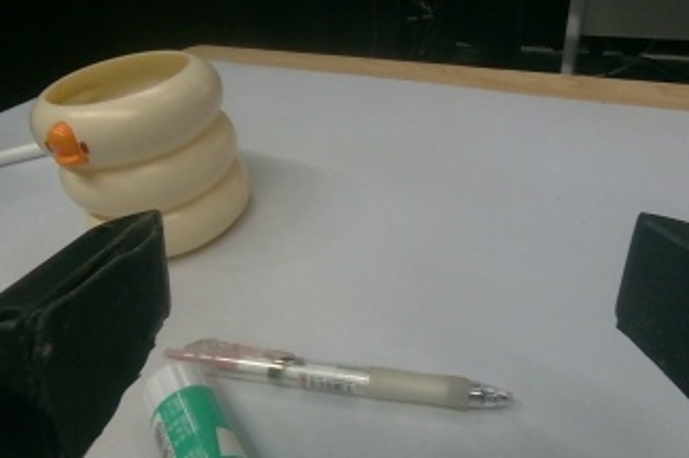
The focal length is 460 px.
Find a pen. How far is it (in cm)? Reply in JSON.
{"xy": [342, 376], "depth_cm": 18.5}
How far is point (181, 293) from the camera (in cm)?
24.9
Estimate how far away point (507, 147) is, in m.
0.33
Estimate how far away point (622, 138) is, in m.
0.32
